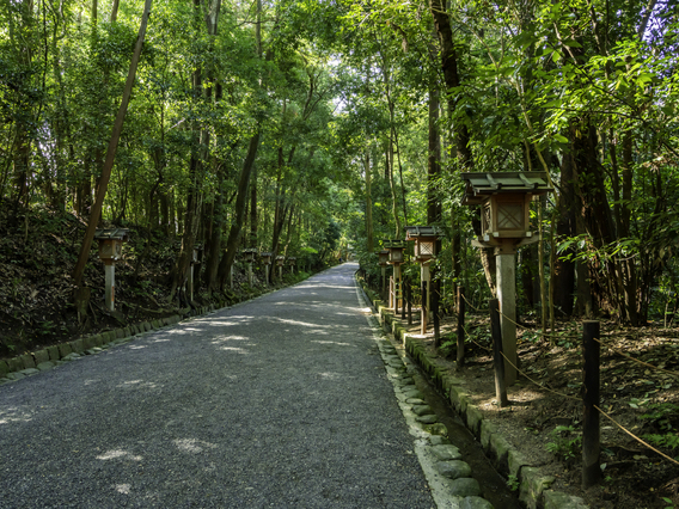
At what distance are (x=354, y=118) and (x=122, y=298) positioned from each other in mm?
7588

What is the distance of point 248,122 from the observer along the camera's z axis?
9.72 m

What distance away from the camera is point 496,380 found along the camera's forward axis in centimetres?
350

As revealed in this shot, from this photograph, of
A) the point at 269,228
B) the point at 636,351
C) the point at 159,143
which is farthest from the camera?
the point at 269,228

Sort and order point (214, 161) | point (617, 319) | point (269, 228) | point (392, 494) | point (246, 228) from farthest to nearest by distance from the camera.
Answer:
1. point (269, 228)
2. point (246, 228)
3. point (214, 161)
4. point (617, 319)
5. point (392, 494)

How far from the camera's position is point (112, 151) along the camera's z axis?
7238 millimetres

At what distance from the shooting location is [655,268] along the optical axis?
4562 millimetres

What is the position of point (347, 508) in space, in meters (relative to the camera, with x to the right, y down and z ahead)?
(0.04, 1.41, 2.21)

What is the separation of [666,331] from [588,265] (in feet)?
3.70

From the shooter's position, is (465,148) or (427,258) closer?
(465,148)

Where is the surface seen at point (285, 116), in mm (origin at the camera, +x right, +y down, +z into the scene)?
(-2247, -5659, 16216)

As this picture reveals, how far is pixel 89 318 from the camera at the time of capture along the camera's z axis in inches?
276

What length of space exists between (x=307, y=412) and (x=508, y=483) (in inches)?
67.4

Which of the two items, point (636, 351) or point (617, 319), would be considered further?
point (617, 319)

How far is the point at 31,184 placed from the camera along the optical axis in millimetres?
8329

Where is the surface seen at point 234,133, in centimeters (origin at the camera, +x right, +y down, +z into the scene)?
(-272, -314, 1018)

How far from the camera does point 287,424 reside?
3306 mm

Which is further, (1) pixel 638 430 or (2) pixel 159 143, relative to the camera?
(2) pixel 159 143

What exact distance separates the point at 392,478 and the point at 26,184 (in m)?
9.27

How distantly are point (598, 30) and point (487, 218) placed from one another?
8.73 ft

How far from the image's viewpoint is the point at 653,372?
3.17m

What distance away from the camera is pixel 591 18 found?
443 centimetres

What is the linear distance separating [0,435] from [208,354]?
2.87 meters
